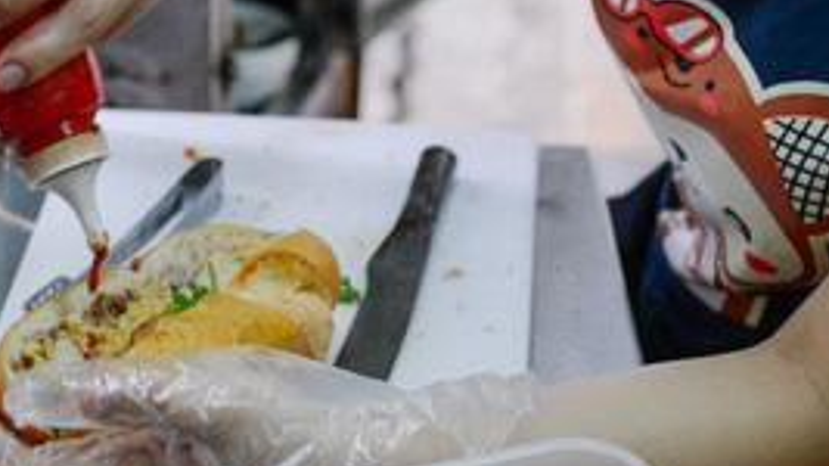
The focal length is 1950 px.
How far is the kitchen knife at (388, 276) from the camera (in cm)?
160.5
